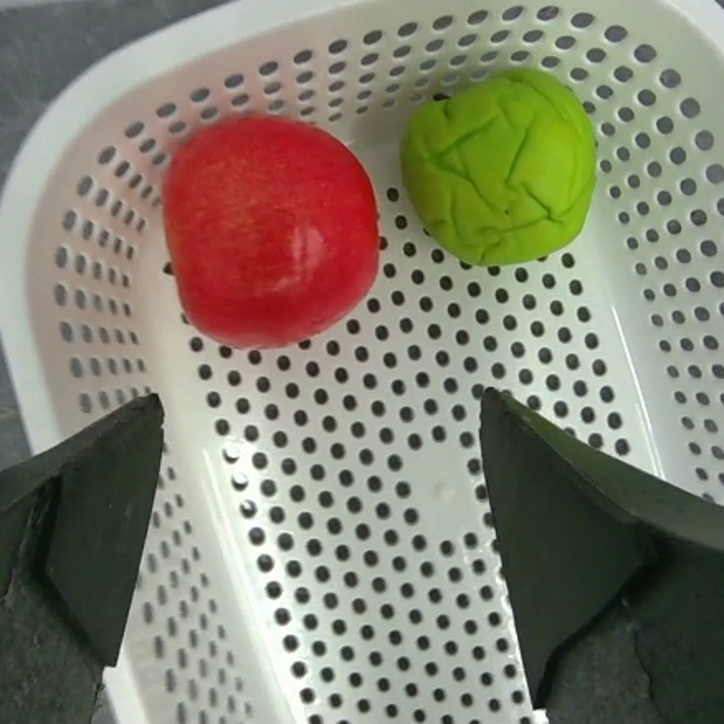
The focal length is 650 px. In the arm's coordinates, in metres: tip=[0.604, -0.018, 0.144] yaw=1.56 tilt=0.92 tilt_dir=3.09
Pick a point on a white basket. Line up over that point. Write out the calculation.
White basket: at (319, 584)
Where the gripper would land: (308, 387)
Error right in the picture: about 0.004 m
Error up in the picture: about -0.082 m
Picture right, in the arm's axes = (cos(yaw), sin(yaw)) = (cos(1.56), sin(1.56)) = (0.011, 1.000)
Picture up, in the arm's axes = (-sin(yaw), cos(yaw)) = (-1.000, 0.011)
Move = error right * picture right + error up * picture up = 0.004 * (0.011, 1.000) + (-0.082) * (-1.000, 0.011) = (0.082, 0.003) m
Goal = tip + move = (0.604, -0.018) + (0.082, 0.003) = (0.686, -0.015) m
Length of the move = sqrt(0.082^2 + 0.003^2) = 0.082 m
Lined up before moving (within 0.02 m)? 0.082 >= 0.02, so no
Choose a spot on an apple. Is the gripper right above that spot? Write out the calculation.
Apple: at (271, 228)
Where the gripper would land: (308, 387)
Error right in the picture: about -0.013 m
Error up in the picture: about 0.051 m
Picture right, in the arm's axes = (cos(yaw), sin(yaw)) = (cos(1.56), sin(1.56)) = (0.011, 1.000)
Picture up, in the arm's axes = (-sin(yaw), cos(yaw)) = (-1.000, 0.011)
Move = error right * picture right + error up * picture up = -0.013 * (0.011, 1.000) + 0.051 * (-1.000, 0.011) = (-0.051, -0.012) m
Goal = tip + move = (0.604, -0.018) + (-0.051, -0.012) = (0.553, -0.030) m
Length of the move = sqrt((-0.051)^2 + (-0.012)^2) = 0.052 m
Lined up (within 0.02 m)? 0.052 >= 0.02, so no
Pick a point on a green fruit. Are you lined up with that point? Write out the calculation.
Green fruit: at (500, 157)
Where the gripper would land: (308, 387)
Error right in the picture: about 0.060 m
Error up in the picture: about 0.076 m
Picture right, in the arm's axes = (cos(yaw), sin(yaw)) = (cos(1.56), sin(1.56)) = (0.011, 1.000)
Picture up, in the arm's axes = (-sin(yaw), cos(yaw)) = (-1.000, 0.011)
Move = error right * picture right + error up * picture up = 0.060 * (0.011, 1.000) + 0.076 * (-1.000, 0.011) = (-0.075, 0.061) m
Goal = tip + move = (0.604, -0.018) + (-0.075, 0.061) = (0.529, 0.043) m
Length of the move = sqrt((-0.075)^2 + 0.061^2) = 0.097 m
Lined up (within 0.02 m)? 0.097 >= 0.02, so no
